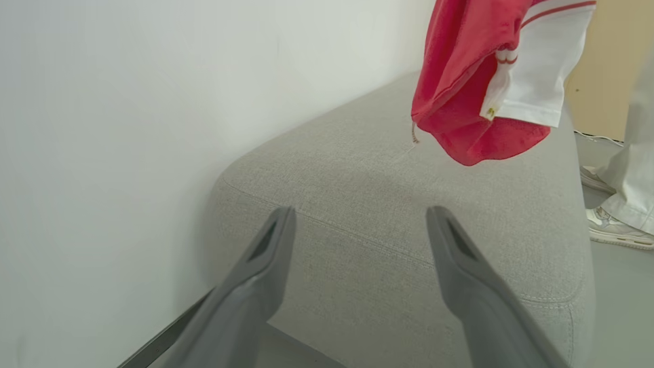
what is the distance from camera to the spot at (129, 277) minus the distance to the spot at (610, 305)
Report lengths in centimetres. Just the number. -17.0
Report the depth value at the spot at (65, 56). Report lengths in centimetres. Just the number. 38.0
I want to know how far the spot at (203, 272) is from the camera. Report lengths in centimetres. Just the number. 66.7
